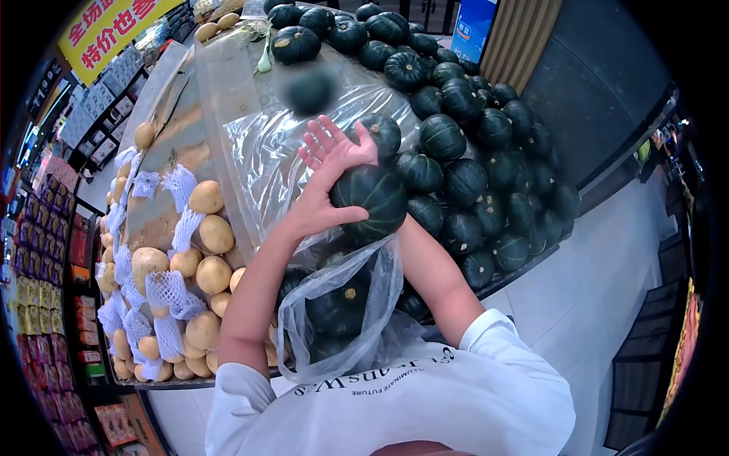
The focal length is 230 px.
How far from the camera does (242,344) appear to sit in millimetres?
277

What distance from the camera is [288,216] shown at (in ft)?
0.970

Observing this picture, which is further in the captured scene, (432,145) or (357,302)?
(432,145)

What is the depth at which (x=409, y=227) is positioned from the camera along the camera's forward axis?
342 mm

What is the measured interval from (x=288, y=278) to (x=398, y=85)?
436 mm

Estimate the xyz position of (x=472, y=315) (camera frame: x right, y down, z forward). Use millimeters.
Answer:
(167, 105, 283)

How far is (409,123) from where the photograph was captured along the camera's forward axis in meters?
0.426

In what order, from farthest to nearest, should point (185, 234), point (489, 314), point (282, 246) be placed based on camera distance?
point (185, 234)
point (282, 246)
point (489, 314)

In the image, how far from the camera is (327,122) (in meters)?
0.343

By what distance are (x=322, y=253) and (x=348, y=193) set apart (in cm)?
18.8

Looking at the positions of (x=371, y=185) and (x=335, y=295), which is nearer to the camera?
(x=371, y=185)

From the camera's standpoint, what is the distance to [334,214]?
0.892ft

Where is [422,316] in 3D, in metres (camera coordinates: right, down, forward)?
(0.127, 0.138, 0.396)

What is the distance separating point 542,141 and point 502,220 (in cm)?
26.2

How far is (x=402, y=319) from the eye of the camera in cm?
38.3

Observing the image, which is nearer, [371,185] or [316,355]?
[371,185]

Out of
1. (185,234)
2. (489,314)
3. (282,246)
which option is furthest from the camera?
(185,234)

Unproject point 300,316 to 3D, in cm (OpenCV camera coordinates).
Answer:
(-7.1, 10.2, 30.1)

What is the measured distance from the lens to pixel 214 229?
0.367 metres

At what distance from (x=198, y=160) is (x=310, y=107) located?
25.8cm

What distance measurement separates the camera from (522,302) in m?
1.193

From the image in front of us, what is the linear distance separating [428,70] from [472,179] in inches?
12.93

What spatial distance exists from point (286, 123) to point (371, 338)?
1.320 ft
